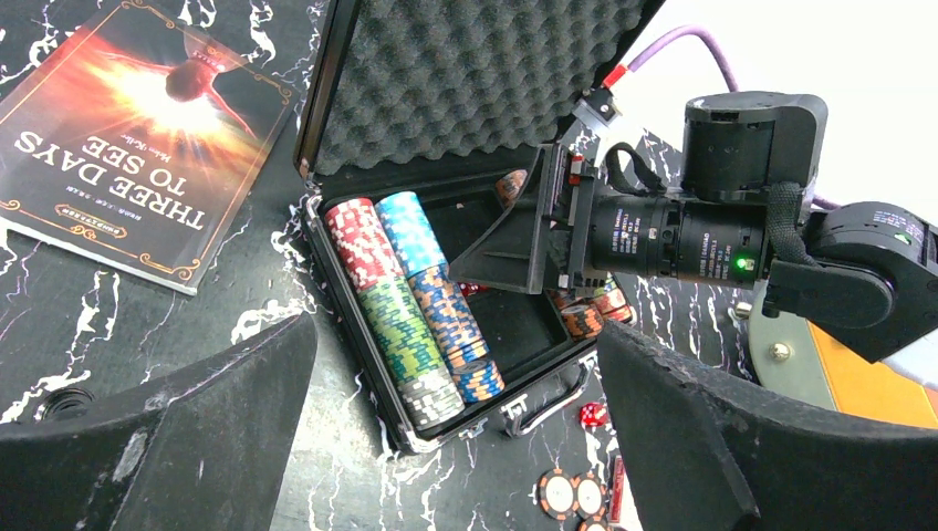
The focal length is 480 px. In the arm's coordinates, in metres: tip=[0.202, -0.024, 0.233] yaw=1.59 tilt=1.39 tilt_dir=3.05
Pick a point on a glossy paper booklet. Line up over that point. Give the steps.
Glossy paper booklet: pixel (133, 145)
Going straight down, the gripper lands at: (281, 427)
Gap right in the image ~ -0.134 m
Gap up in the image ~ 0.177 m
Image right, in the arm's axes = (cos(yaw), sin(yaw)) = (cos(1.59), sin(1.59)) = (-0.019, 1.000)
Image up, in the arm's axes = (-sin(yaw), cos(yaw)) = (-1.000, -0.019)
Move = gap right * image right + gap up * image up = -0.134 * (-0.019, 1.000) + 0.177 * (-1.000, -0.019) = (-0.174, -0.137) m
New position = tip + move = (0.202, -0.024) + (-0.174, -0.137) = (0.028, -0.161) m
Distance to move = sqrt((-0.174)**2 + (-0.137)**2) = 0.221 m
Lined up before the move (within 0.02 m)? 0.221 >= 0.02, so no
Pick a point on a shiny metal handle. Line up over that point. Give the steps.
Shiny metal handle: pixel (550, 410)
Going straight down, the gripper lands at: (281, 427)
Gap right in the image ~ 0.231 m
Gap up in the image ~ 0.035 m
Image right, in the arm's axes = (cos(yaw), sin(yaw)) = (cos(1.59), sin(1.59)) = (-0.019, 1.000)
Image up, in the arm's axes = (-sin(yaw), cos(yaw)) = (-1.000, -0.019)
Move = gap right * image right + gap up * image up = 0.231 * (-0.019, 1.000) + 0.035 * (-1.000, -0.019) = (-0.039, 0.230) m
New position = tip + move = (0.202, -0.024) + (-0.039, 0.230) = (0.163, 0.206) m
Distance to move = sqrt((-0.039)**2 + 0.230**2) = 0.233 m
Lined up before the move (within 0.02 m)? 0.233 >= 0.02, so no
